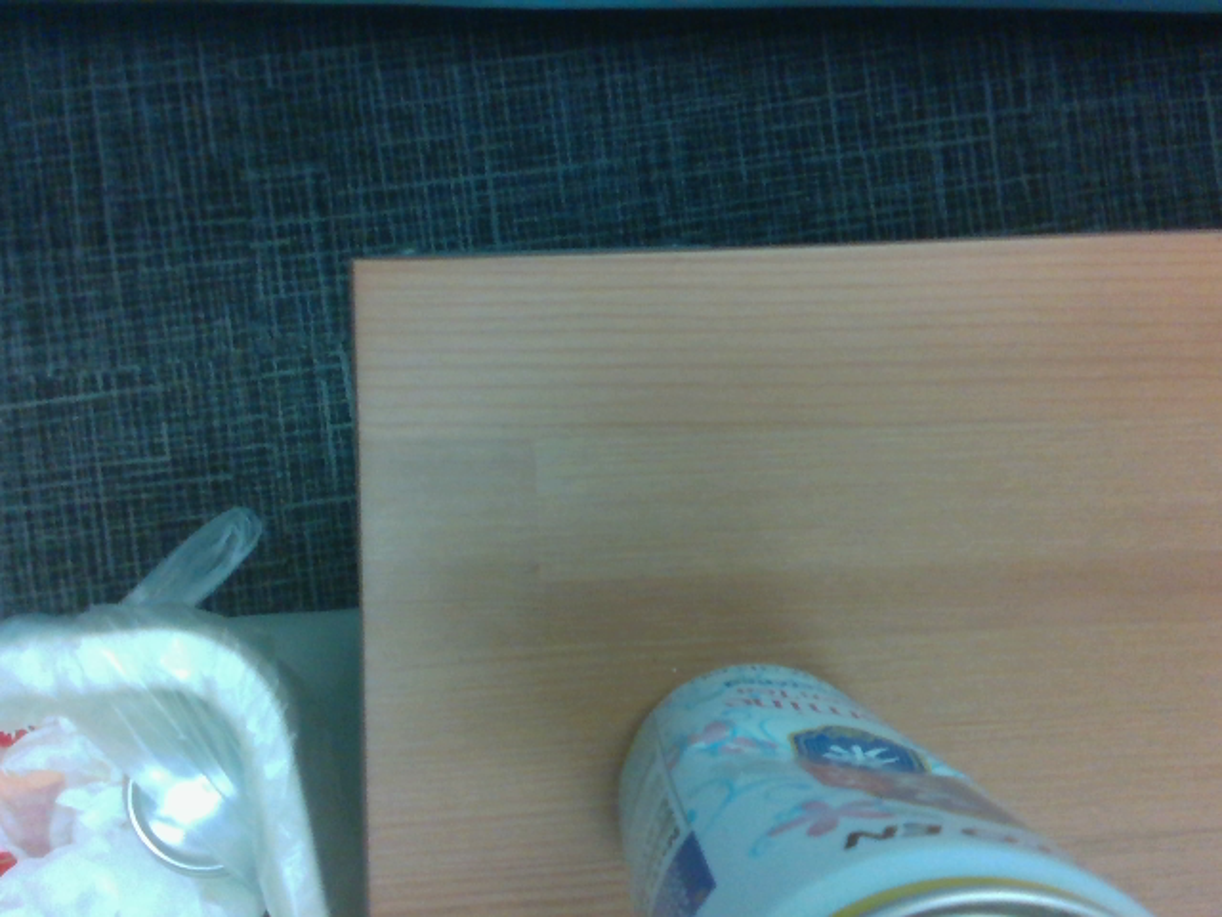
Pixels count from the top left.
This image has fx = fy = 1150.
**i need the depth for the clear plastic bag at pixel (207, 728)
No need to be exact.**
0.33 m

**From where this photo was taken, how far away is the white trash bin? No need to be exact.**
0.32 m

